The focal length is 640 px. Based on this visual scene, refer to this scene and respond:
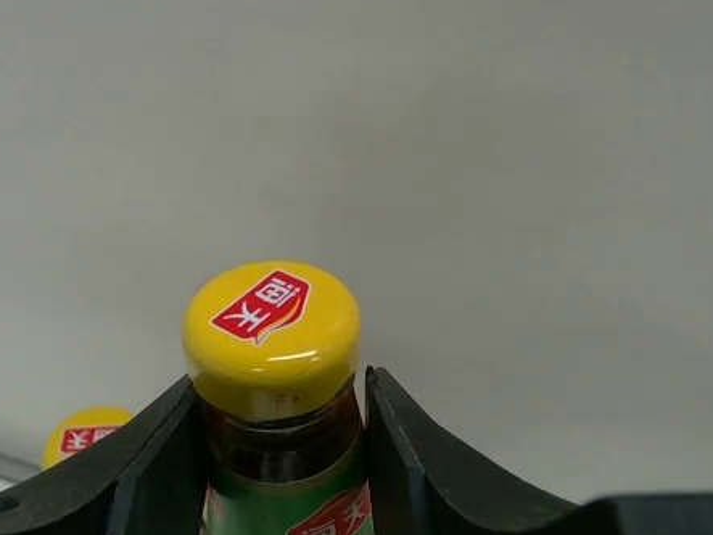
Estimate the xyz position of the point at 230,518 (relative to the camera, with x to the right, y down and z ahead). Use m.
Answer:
(-0.024, 0.049, 0.119)

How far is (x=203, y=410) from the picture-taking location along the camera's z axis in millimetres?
116

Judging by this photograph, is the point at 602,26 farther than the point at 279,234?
No

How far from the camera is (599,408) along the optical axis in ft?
1.077

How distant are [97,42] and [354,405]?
0.229m

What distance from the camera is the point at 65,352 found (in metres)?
0.438

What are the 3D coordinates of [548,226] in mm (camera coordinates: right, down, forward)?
(79, -17, 273)

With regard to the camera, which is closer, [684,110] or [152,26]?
[684,110]

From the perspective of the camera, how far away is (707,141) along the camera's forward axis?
234mm

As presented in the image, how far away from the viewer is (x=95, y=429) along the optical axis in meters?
0.199

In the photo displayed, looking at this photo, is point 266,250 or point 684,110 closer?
point 684,110

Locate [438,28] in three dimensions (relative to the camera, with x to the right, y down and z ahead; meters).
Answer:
(0.029, -0.086, 0.236)

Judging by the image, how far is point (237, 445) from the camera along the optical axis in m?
0.110

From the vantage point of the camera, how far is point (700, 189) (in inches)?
9.67

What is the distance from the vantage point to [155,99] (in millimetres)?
286

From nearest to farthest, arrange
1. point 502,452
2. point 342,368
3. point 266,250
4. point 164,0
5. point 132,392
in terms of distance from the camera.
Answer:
point 342,368
point 164,0
point 266,250
point 502,452
point 132,392

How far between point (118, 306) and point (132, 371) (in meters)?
0.061

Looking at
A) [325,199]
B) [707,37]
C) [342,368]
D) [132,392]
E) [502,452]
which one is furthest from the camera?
[132,392]

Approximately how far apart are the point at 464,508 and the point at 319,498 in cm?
5.3

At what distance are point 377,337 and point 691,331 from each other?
0.147 m

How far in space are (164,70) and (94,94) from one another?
4.3cm

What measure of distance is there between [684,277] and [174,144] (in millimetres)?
232

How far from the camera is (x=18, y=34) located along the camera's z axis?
28.4 cm
